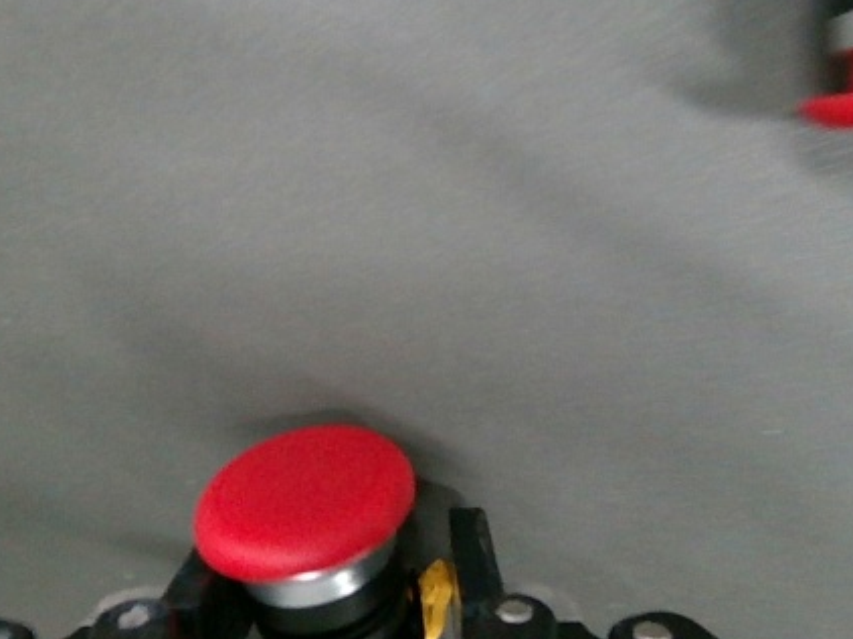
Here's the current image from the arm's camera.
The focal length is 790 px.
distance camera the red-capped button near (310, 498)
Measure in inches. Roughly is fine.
It's roughly 5 in from the lens.
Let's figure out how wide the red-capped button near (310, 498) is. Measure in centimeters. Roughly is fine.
Approximately 4 cm.
